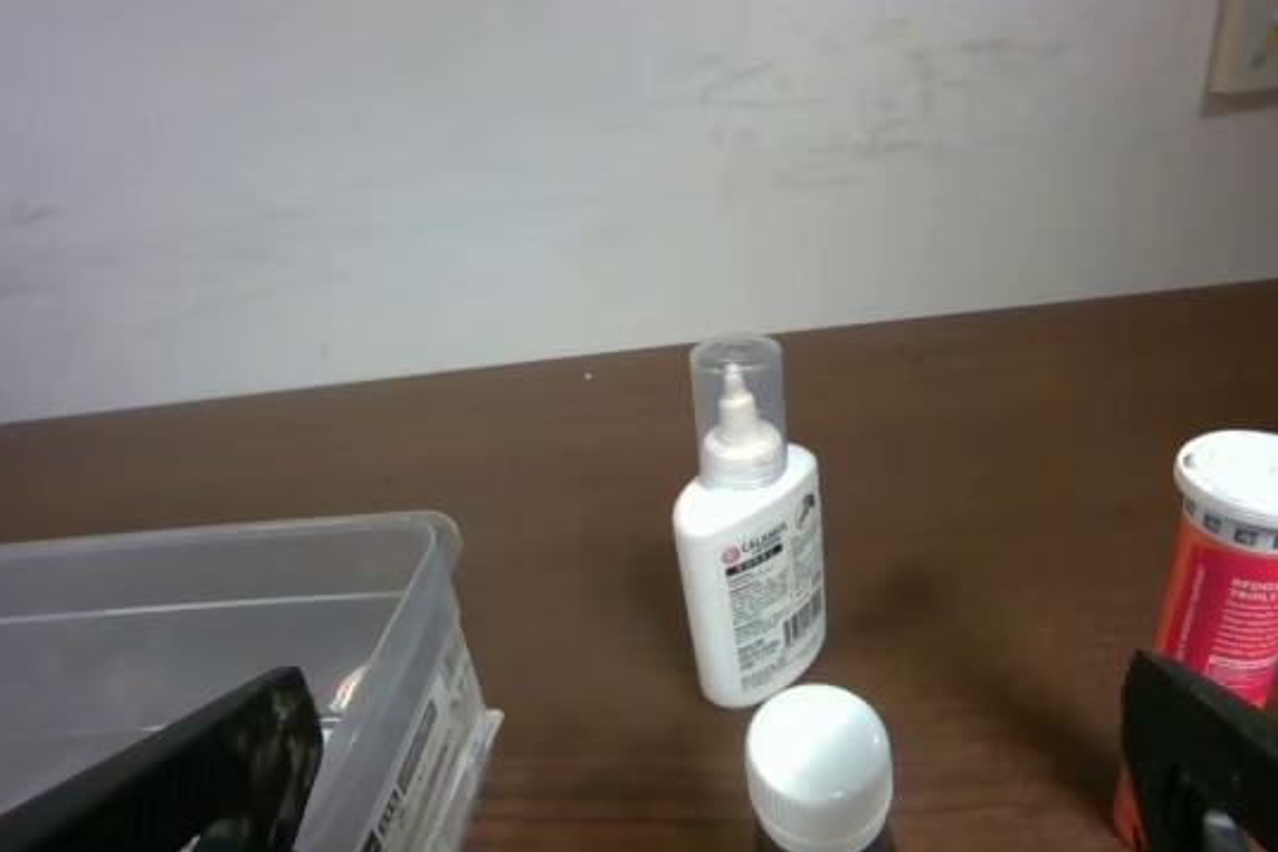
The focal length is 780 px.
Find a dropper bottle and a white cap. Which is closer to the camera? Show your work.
Dropper bottle: pixel (746, 560), depth: about 26.3 cm
White cap: pixel (819, 760), depth: about 15.0 cm
Compare the depths: 15.0 < 26.3
Closer to the camera: white cap
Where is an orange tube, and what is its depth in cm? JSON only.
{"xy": [1243, 572], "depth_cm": 17.1}
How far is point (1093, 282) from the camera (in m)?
0.58
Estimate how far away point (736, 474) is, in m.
0.26
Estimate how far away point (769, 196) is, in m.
0.57
